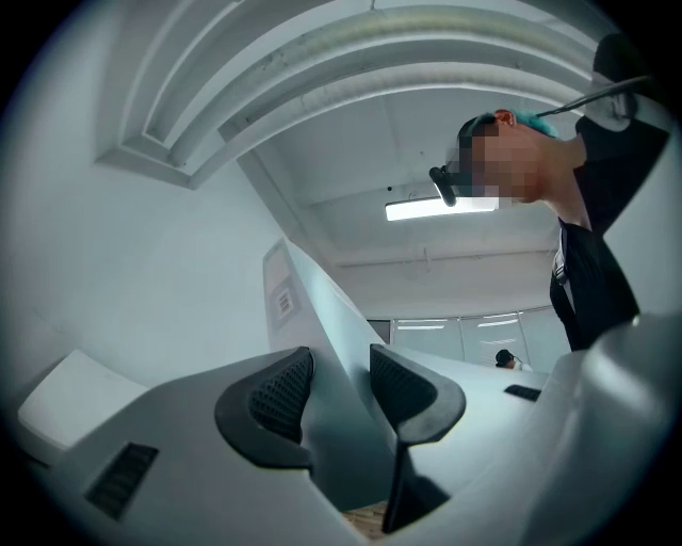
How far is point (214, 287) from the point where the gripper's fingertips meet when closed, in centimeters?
110.9

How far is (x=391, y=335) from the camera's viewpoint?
2.08m

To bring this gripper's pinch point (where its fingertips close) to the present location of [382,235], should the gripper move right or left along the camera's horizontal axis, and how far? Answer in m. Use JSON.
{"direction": "right", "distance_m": 0.575}

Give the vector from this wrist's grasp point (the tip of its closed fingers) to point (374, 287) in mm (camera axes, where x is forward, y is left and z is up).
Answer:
(2414, -541, -224)

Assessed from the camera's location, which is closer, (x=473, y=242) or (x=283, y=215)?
(x=283, y=215)

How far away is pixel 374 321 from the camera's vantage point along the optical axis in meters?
2.25

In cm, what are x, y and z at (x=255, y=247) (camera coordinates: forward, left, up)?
(116.7, 66.3, 17.3)

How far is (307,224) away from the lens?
197.9 centimetres

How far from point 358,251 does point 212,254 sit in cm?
199.5

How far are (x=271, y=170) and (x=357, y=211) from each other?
1.09m

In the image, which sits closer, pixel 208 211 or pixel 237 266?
pixel 208 211

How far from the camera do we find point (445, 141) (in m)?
1.06

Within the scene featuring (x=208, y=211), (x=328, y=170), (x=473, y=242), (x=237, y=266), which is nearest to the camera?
(x=208, y=211)

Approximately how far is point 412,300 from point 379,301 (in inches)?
19.22

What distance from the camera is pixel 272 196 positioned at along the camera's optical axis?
141.6 centimetres

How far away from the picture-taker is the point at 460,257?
7.285ft

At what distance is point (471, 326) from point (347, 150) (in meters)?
2.60

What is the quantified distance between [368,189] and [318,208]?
0.69 m

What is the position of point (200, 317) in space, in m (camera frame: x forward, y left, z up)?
(0.772, 0.838, -0.285)

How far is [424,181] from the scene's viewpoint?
4.748 feet

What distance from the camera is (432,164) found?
1274mm

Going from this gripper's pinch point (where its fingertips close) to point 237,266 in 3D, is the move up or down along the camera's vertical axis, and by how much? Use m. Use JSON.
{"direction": "up", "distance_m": 0.081}

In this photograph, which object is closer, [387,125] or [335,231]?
[387,125]

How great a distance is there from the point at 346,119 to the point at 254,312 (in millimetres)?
1814

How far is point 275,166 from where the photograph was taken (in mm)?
1409

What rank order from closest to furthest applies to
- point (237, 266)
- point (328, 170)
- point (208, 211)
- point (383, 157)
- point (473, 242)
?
point (208, 211) → point (237, 266) → point (383, 157) → point (328, 170) → point (473, 242)

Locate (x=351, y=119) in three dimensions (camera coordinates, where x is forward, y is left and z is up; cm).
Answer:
(111.2, -9.7, 132.3)
